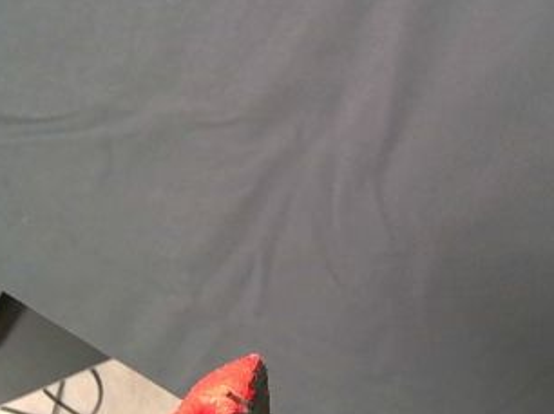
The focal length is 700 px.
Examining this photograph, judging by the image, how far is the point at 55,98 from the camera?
325 millimetres

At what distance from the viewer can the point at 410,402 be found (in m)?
0.346

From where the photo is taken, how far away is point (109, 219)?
1.113ft

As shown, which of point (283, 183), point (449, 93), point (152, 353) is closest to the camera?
point (449, 93)

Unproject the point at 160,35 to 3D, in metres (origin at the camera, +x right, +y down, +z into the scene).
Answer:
(-0.049, -0.074, 0.310)

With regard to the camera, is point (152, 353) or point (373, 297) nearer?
point (373, 297)

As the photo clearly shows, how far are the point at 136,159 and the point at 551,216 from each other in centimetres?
19.1

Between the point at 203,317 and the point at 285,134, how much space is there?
0.099 m

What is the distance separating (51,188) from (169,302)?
0.246 ft

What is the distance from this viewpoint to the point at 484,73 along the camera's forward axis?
29.5 cm

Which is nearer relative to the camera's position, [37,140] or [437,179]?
[437,179]

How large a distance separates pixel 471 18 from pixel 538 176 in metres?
0.077

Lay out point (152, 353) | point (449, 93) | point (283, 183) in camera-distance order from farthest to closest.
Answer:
point (152, 353) → point (283, 183) → point (449, 93)

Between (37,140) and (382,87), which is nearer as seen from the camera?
(382,87)

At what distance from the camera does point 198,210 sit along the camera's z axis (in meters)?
0.332

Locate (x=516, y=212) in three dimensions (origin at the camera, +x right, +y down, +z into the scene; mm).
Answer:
(111, 3, 311)

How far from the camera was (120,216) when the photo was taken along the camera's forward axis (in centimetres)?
33.8

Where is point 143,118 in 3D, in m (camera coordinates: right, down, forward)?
(-0.058, -0.039, 0.322)

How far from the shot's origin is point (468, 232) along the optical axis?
317 mm

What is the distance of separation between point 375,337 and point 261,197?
8.8cm

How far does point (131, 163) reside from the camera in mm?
329

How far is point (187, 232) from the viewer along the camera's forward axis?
336mm

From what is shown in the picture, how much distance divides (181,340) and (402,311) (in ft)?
0.358
